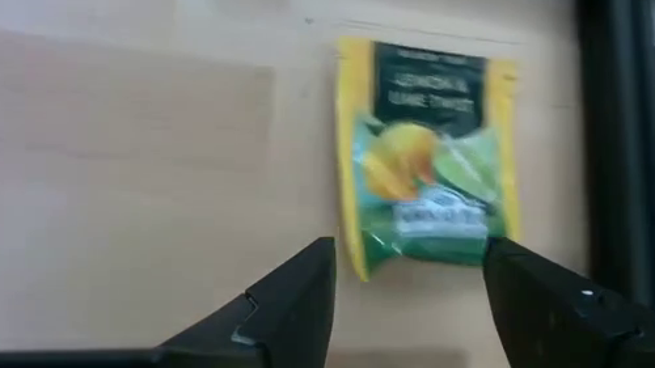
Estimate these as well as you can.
**Along the direction of approach, how far does the dark frame rail at pixel (624, 138) lie ahead of the tips? No need to be exact. Tell me briefly.**
Around 2 in forward.

**The dark frame rail at pixel (624, 138), relative to the gripper: left side or right side? Tell me briefly.**
Hmm, right.

**Q: how far are the fingertips from the green-and-yellow tea sachet at pixel (426, 152)? No need to be exact. Answer in a sentence.**
It measures 2 in.

